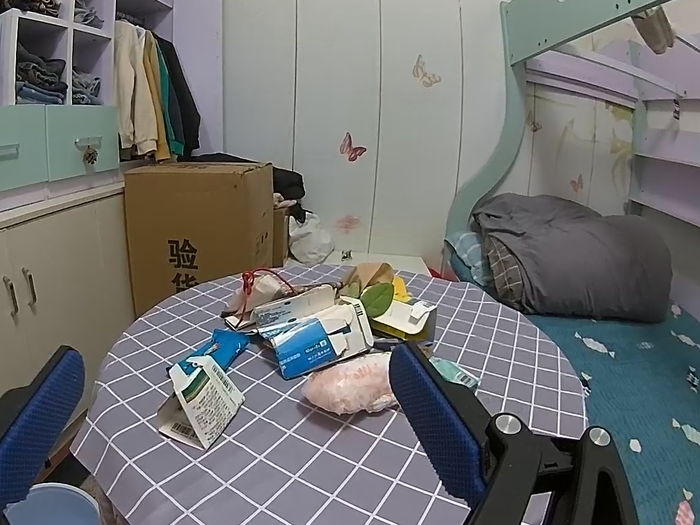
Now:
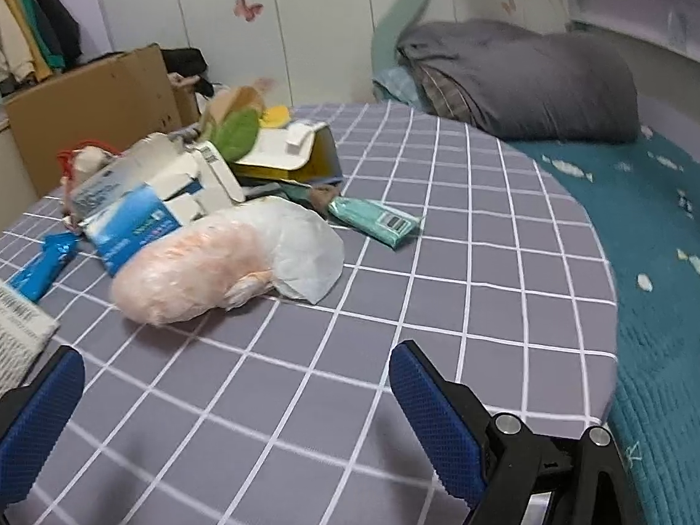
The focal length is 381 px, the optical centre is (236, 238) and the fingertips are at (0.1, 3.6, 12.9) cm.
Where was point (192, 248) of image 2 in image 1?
[365, 374]
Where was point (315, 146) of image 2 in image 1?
[427, 321]
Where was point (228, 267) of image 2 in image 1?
[379, 388]
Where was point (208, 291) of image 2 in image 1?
[368, 400]
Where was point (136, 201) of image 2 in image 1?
[310, 330]
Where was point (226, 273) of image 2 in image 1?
[378, 392]
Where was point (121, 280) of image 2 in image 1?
[321, 384]
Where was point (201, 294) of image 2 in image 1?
[365, 400]
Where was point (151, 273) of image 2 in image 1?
[342, 383]
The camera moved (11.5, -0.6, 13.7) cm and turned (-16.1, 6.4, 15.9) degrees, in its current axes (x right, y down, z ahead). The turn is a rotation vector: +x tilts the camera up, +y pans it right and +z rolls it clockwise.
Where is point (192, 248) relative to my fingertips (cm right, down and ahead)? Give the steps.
Same point in image 1: (365, 374)
Lens distortion: too large to triangulate
Depth ≈ 19.2 cm
Right of the camera = (x - centre x) * depth / focal length = (192 - 236) * 19.2 / 381 = -2.2 cm
Down from the camera = (y - centre y) * depth / focal length = (248 - 238) * 19.2 / 381 = 0.5 cm
Offset = (right, down, depth) - fingertips = (-2.2, 0.5, 19.2) - (0.1, 3.6, 12.9) = (-2.3, -3.1, 6.3) cm
Is that point where the fingertips would close? no
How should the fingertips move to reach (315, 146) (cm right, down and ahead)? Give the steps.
Same point in image 1: (427, 321)
Lens distortion: too large to triangulate
Depth ≈ 27.8 cm
Right of the camera ≈ 5.9 cm
Down from the camera ≈ -6.9 cm
Offset = (right, down, depth) - fingertips = (5.9, -6.9, 27.8) - (0.1, 3.6, 12.9) = (5.8, -10.5, 14.9) cm
Is that point where the fingertips would close? no
